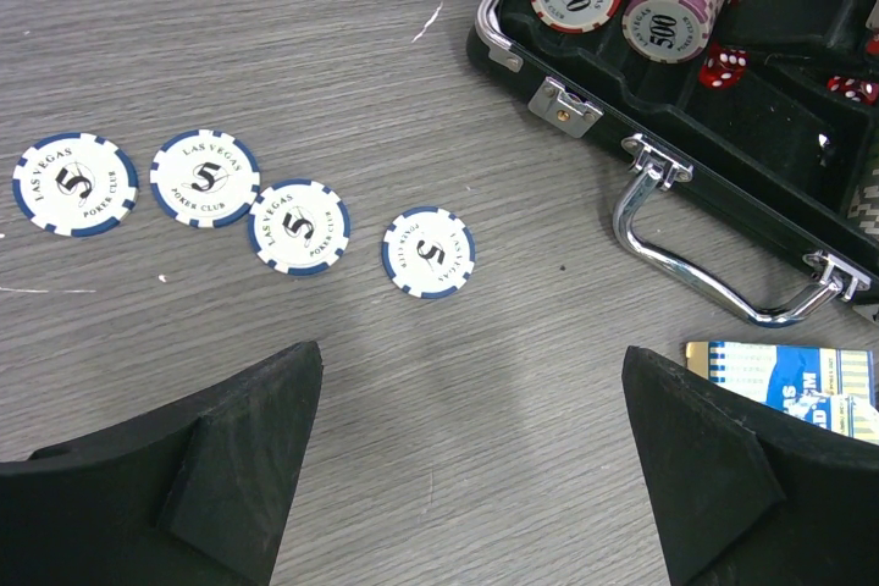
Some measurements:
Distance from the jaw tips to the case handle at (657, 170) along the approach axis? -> 0.104 m
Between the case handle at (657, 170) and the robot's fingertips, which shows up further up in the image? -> the case handle at (657, 170)
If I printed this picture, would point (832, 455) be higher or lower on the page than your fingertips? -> lower
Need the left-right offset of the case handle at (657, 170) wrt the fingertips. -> right by 0.080 m
